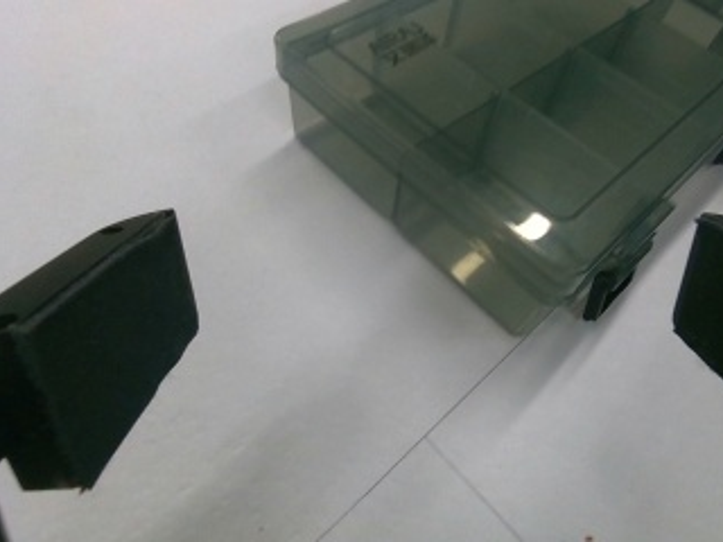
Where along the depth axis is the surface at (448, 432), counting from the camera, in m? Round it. 0.15 m
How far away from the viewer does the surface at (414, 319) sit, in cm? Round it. 17 cm
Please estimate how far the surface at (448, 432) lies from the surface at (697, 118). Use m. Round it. 0.14 m
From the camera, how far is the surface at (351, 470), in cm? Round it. 14 cm
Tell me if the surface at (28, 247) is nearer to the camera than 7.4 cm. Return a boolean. false
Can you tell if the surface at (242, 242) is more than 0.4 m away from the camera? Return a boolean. false
